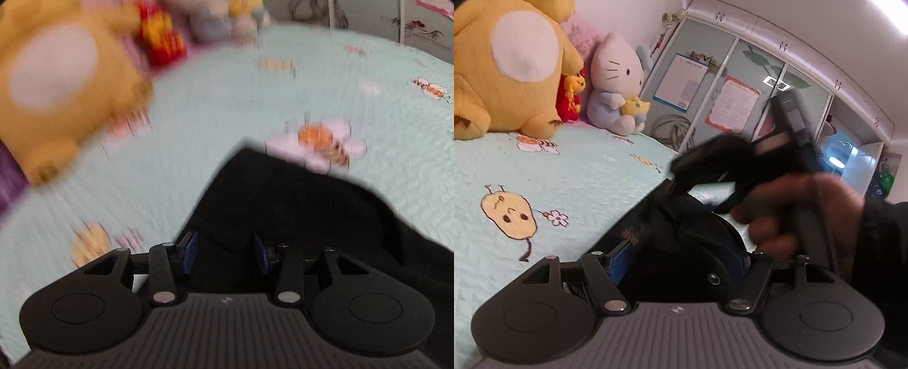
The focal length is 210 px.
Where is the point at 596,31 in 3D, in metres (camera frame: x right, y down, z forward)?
(-0.420, -0.836, 0.791)

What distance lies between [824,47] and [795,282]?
9.283 feet

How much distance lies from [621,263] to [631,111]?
105.3 centimetres

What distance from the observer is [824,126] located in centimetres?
202.0

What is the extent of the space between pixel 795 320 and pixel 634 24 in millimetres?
1718

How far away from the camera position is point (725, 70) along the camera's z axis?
2.000 m

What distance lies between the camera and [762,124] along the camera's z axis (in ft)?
6.878

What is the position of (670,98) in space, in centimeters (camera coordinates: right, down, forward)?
(-8.2, -103.2, 213.8)

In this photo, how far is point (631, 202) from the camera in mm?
387

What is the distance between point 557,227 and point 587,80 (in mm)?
972

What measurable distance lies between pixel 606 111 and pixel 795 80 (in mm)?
2132

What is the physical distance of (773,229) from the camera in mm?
137

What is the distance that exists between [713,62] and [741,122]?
759 mm

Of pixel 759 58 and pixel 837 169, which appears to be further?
pixel 837 169

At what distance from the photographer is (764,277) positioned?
0.075 metres

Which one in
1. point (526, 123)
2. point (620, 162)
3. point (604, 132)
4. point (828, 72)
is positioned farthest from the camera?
point (828, 72)

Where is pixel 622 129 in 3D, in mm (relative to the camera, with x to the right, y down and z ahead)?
(-281, -323, 1010)

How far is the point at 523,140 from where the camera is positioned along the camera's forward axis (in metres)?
0.380

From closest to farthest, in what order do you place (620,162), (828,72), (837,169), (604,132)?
(620,162), (604,132), (828,72), (837,169)

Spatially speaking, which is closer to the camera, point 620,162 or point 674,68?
point 620,162

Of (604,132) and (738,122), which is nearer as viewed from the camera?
(604,132)

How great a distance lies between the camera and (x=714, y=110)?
2.129 meters

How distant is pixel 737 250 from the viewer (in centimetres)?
11.5
